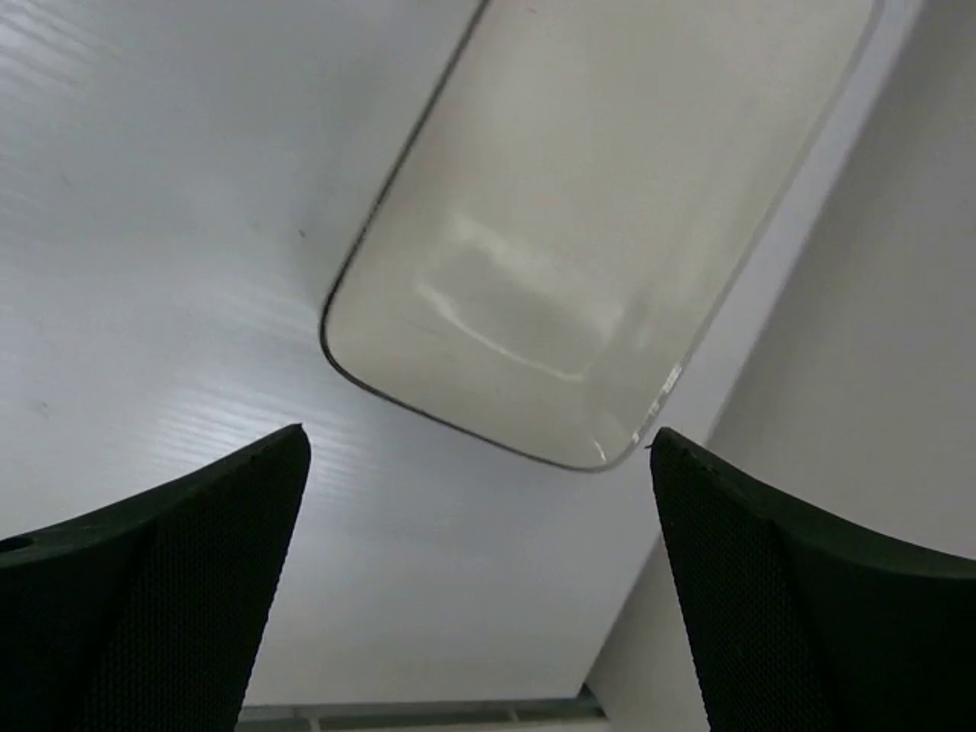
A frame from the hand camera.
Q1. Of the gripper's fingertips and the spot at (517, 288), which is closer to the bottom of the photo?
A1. the gripper's fingertips

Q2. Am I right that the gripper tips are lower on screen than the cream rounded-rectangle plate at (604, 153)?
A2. yes

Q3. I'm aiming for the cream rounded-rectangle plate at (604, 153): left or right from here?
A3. right

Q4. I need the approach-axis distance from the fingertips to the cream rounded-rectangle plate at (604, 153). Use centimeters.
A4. 14.0

